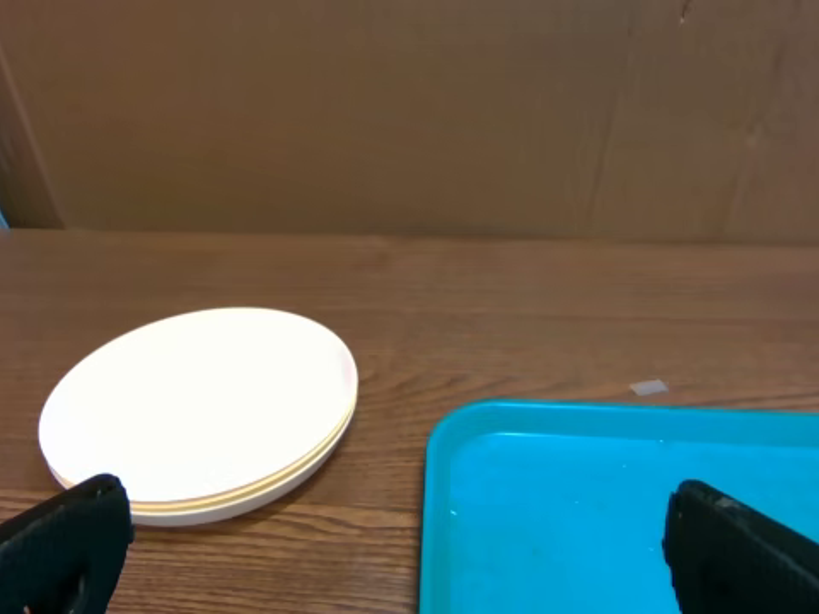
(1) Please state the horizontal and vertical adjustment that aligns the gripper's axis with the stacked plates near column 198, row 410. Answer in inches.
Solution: left: 5.1, then down: 5.7
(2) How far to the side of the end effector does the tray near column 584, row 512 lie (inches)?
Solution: right: 3.9
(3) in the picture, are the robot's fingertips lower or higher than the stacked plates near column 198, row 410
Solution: Lower
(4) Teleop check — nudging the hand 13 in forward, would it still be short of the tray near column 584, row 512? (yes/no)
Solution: No
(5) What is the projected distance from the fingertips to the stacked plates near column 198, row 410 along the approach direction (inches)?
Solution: 8.7
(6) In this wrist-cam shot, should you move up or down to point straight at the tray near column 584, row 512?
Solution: down
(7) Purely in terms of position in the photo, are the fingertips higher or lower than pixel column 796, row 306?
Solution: Lower
